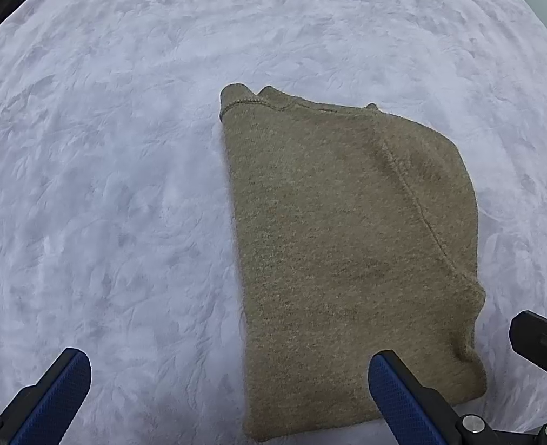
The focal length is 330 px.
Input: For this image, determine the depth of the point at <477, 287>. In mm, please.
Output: I'd estimate 272mm.
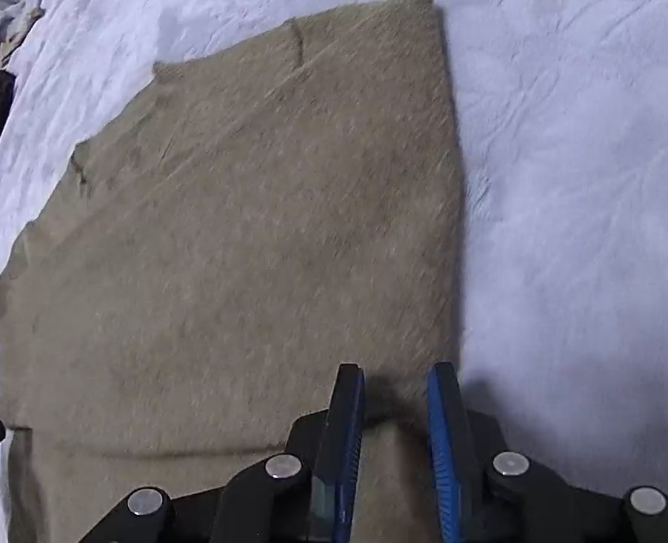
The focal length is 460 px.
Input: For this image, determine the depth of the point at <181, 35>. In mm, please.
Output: I'd estimate 273mm.
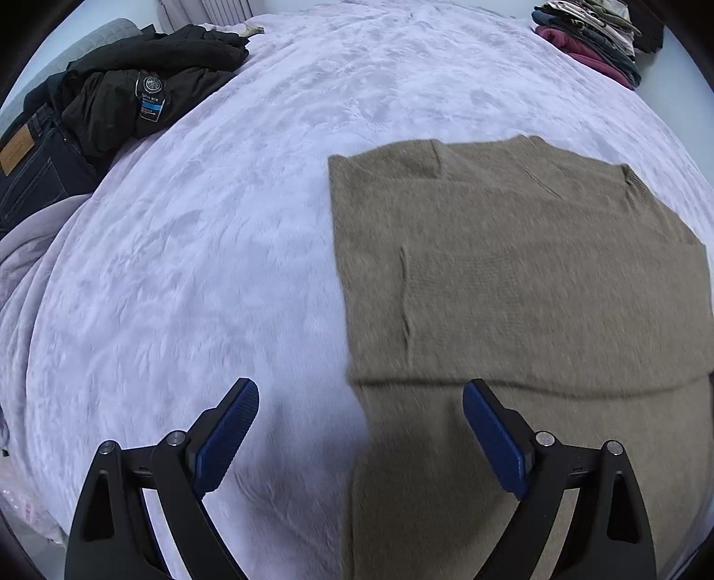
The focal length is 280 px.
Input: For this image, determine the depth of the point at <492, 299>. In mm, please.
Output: I'd estimate 149mm.
